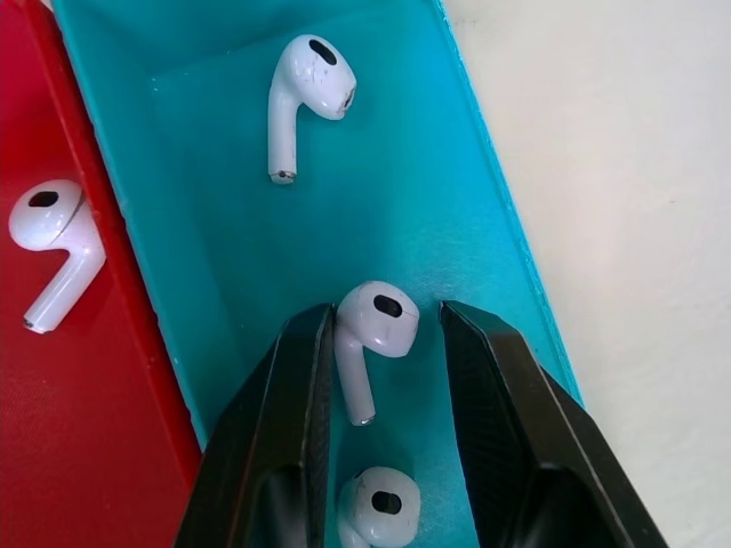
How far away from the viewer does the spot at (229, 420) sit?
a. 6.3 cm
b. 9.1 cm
a. 6.3 cm
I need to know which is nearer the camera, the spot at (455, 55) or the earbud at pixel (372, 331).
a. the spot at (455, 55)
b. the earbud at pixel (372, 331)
b. the earbud at pixel (372, 331)
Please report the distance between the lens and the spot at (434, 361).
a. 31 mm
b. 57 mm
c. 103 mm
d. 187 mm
c. 103 mm
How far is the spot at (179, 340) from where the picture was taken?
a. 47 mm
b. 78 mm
b. 78 mm
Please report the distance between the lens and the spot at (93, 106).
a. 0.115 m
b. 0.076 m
b. 0.076 m
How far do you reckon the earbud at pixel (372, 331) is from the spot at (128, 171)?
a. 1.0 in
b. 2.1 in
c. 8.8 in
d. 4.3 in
b. 2.1 in
